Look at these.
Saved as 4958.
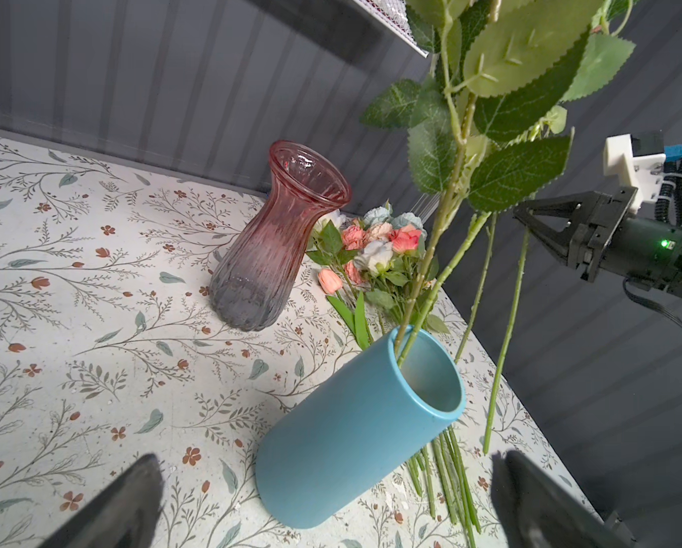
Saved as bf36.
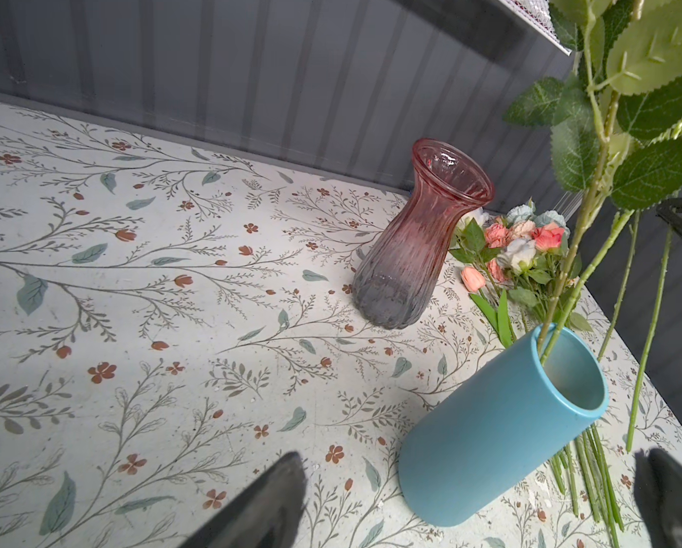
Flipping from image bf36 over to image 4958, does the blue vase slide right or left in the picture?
left

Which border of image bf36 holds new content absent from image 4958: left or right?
left

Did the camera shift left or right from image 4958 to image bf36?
left

